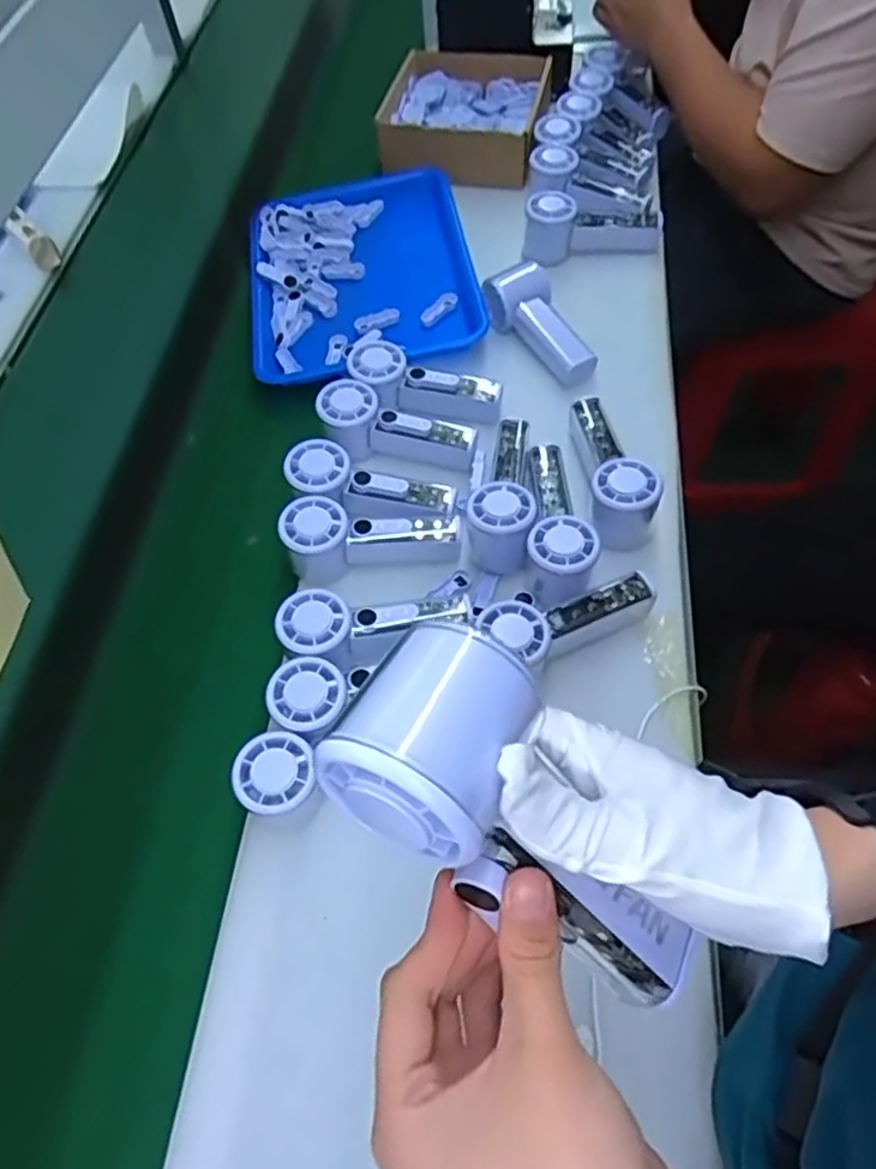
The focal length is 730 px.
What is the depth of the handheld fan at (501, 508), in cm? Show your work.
Edge pixels: (503, 420), (502, 576)
Real size ≈ 13.9 cm
Apparent size = √((503 − 502)² + (576 − 420)²) = 156 px
Depth = focal length × real size ÷ apparent size = 730 × 13.9 ÷ 156 = 65.0 cm
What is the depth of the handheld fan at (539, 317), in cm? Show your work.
Edge pixels: (504, 271), (572, 387)
Real size ≈ 14.1 cm
Apparent size = √((572 − 504)² + (387 − 271)²) = 134 px
Depth = focal length × real size ÷ apparent size = 730 × 14.1 ÷ 134 = 76.8 cm
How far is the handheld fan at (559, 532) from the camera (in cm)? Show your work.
Edge pixels: (552, 444), (552, 609)
Real size ≈ 14.3 cm
Apparent size = 609 − 444 = 165 px
Depth = focal length × real size ÷ apparent size = 730 × 14.3 ÷ 165 = 63.3 cm
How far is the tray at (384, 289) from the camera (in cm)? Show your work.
Edge pixels: (251, 303), (471, 255)
Real size ≈ 26.2 cm
Apparent size = √((471 − 251)² + (303 − 255)²) = 225 px
Depth = focal length × real size ÷ apparent size = 730 × 26.2 ÷ 225 = 85.0 cm
